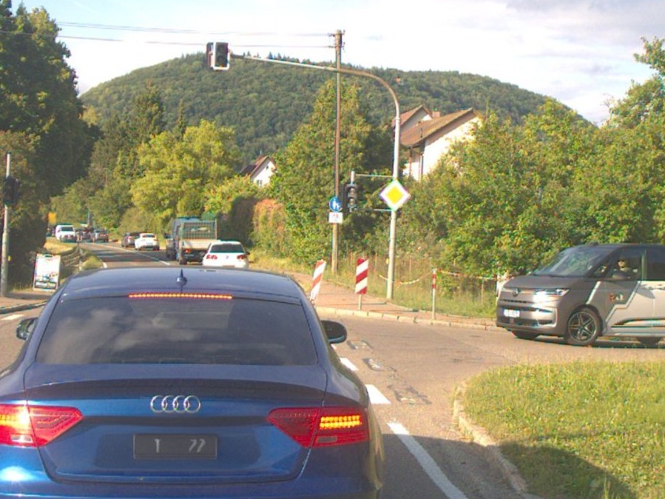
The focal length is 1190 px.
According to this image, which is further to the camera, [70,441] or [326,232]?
[326,232]

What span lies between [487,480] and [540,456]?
1.50 feet

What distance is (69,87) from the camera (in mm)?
72188

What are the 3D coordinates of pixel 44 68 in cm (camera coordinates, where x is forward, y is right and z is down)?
(7068, -1718, -1028)

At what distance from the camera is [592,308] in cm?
2186

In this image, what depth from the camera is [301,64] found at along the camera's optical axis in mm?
31024

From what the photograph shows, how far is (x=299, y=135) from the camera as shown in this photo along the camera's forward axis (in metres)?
57.2

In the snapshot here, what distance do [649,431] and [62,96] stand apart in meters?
64.8

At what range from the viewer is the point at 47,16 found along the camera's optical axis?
71078 millimetres

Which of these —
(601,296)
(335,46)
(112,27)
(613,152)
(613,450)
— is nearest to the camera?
(613,450)

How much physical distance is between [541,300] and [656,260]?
243cm

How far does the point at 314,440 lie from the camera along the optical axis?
456 cm

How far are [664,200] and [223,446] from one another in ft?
79.2

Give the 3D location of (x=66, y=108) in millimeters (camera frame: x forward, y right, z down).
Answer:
(70377, -15820, -7983)

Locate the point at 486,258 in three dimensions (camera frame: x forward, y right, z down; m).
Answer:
(29.82, 3.81, 0.21)

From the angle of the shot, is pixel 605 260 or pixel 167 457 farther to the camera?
pixel 605 260

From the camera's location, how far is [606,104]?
96.3 feet

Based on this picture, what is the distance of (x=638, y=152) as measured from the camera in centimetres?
2859

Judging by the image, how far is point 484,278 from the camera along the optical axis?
29850 mm

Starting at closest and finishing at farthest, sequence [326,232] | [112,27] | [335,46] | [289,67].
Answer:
1. [289,67]
2. [112,27]
3. [335,46]
4. [326,232]

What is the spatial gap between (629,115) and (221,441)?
2593 centimetres

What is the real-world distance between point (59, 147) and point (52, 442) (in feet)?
223

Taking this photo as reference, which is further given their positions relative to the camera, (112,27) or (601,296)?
(112,27)
